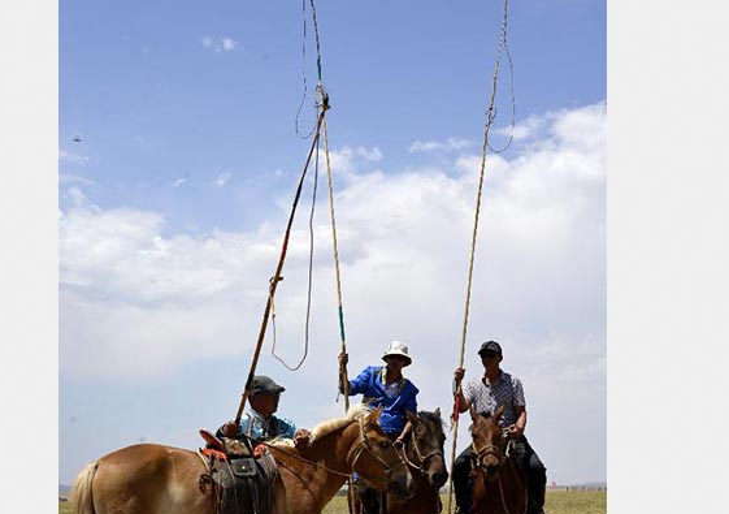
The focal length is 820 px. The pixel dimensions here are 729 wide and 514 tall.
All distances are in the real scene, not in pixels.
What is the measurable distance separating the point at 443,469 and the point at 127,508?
3.50 m

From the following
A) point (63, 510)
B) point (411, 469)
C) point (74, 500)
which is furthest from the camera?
point (63, 510)

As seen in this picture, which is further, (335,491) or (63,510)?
(63,510)

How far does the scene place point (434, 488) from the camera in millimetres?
9352

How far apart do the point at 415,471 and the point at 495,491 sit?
923 mm

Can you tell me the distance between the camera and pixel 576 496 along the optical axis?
4467cm

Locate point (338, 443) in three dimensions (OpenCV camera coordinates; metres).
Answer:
(-0.25, 1.84, 8.00)

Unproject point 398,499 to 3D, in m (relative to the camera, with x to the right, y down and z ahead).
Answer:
(0.34, 2.40, 8.03)

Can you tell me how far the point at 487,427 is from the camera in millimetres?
9027

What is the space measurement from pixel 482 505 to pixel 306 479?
7.76 feet

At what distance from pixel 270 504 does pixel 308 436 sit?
2.47 feet

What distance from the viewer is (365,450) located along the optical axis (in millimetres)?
7926

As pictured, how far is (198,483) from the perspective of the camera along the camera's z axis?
7.35 meters

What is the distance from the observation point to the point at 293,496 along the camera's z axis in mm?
7642

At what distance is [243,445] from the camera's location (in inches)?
306

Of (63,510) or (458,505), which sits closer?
(458,505)

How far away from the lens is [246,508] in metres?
7.38

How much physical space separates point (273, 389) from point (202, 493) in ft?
4.37

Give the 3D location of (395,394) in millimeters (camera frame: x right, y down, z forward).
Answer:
(357, 1578, 9306)

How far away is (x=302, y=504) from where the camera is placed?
7.63 meters

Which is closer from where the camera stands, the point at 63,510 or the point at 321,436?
the point at 321,436

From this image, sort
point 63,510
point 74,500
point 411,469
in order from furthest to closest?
point 63,510, point 411,469, point 74,500

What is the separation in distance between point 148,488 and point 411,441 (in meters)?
3.01
